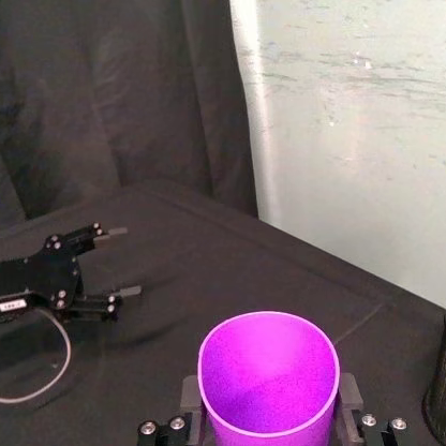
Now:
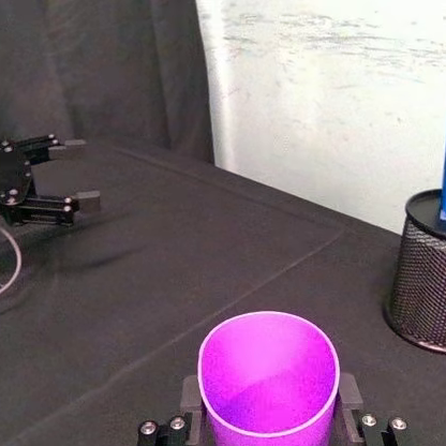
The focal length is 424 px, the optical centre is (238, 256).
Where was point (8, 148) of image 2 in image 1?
[57, 244]
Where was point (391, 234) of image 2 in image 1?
[437, 308]
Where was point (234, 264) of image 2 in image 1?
hidden
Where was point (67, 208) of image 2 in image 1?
[110, 308]
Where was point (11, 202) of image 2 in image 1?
[60, 305]
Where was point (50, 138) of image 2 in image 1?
[95, 228]
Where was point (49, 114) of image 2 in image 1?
[97, 163]
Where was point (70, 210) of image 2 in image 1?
[113, 309]
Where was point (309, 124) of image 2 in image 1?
[351, 162]
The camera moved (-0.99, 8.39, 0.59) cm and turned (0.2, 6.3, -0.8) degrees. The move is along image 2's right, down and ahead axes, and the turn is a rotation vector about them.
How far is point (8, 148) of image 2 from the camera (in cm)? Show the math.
Match in image 1: (57, 244)
Lens distortion: small
With the camera's turn undone = (57, 244) rotated by (-0.2, -6.3, 0.8) degrees = (-1, 242)
Parallax in y = 242 − 148 = 94 px
Pixels from centre = 242 − 256 = -14 px
Depth = (focal length × move down − pixels from centre × move ahead) ÷ parallax = (424 × 8.39 − (-14) × 0.59) ÷ 94 = (3557.36 − (-8.26)) ÷ 94 = 3565.62 ÷ 94 = 37.9 cm
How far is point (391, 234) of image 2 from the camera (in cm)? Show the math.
Match in image 1: (437, 308)
Lens distortion: small
With the camera's turn undone = (437, 308) rotated by (-0.2, -6.3, 0.8) degrees = (382, 310)
Parallax in y = 310 − 234 = 76 px
Pixels from centre = 310 − 256 = 54 px
Depth = (focal length × move down − pixels from centre × move ahead) ÷ parallax = (424 × 8.39 − 54 × 0.59) ÷ 76 = (3557.36 − 31.86) ÷ 76 = 3525.5 ÷ 76 = 46.4 cm
